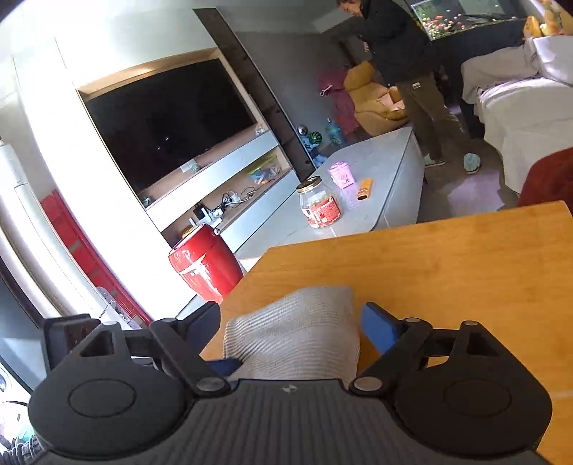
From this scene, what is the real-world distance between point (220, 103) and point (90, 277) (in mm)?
2093

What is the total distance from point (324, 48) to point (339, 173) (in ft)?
15.71

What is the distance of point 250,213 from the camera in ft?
8.26

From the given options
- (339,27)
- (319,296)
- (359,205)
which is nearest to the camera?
(319,296)

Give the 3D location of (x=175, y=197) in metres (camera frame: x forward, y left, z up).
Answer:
(2.047, 0.943, 0.372)

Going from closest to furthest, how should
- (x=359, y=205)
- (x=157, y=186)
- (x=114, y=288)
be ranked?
(x=359, y=205)
(x=114, y=288)
(x=157, y=186)

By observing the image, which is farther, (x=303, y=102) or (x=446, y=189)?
(x=303, y=102)

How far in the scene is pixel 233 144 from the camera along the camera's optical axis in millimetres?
2612

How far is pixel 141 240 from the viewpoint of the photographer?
5.810 feet

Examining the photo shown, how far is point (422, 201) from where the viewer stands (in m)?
1.44

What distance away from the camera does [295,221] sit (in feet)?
3.33

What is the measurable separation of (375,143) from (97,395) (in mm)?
1569

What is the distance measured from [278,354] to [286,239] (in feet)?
2.38

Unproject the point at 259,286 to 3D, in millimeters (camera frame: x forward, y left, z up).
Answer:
(488, 57, -82)

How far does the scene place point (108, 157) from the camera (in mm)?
1588

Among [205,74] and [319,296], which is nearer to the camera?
[319,296]

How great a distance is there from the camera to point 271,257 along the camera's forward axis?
566 millimetres

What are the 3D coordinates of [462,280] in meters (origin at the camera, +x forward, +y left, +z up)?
(0.248, -0.191, -0.042)

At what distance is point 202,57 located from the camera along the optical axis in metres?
2.35

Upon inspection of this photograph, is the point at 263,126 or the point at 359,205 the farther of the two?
the point at 263,126

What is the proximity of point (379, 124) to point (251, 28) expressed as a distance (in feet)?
8.75

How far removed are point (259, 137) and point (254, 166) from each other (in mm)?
330

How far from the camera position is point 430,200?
1.40 m
